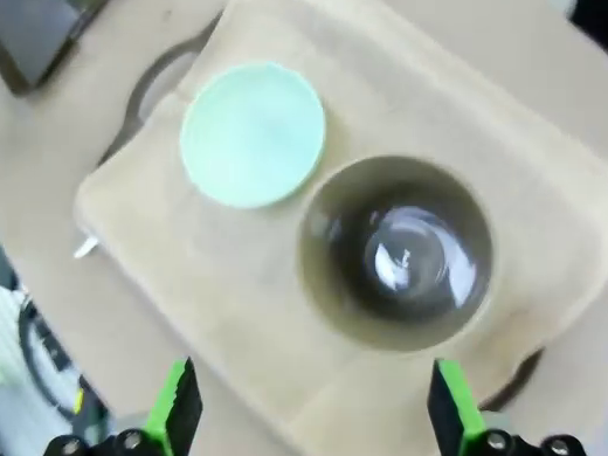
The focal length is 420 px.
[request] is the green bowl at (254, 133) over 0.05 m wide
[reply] yes
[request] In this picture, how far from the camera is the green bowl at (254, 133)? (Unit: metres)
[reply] 0.306 m
